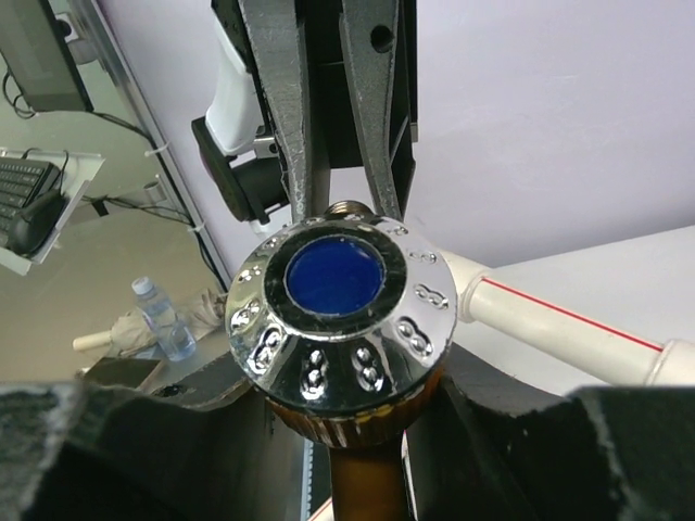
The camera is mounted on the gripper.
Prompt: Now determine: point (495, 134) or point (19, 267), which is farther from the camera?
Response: point (495, 134)

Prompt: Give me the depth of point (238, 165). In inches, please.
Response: 19.9

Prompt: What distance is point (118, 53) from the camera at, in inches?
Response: 26.0

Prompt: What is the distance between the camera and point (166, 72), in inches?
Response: 27.0

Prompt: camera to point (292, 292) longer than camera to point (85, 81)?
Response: No

